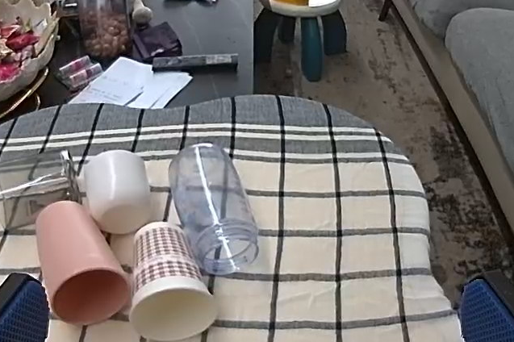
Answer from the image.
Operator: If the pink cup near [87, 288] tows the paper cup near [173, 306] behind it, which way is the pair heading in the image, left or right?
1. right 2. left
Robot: 2
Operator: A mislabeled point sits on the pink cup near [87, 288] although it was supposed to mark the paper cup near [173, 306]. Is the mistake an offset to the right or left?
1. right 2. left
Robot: 2
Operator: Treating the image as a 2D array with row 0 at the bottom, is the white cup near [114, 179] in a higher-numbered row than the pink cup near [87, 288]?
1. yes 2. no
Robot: 1
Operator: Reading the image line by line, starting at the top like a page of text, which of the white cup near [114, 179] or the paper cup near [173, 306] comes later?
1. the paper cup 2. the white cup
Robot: 1
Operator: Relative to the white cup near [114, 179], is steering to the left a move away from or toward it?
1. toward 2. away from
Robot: 1
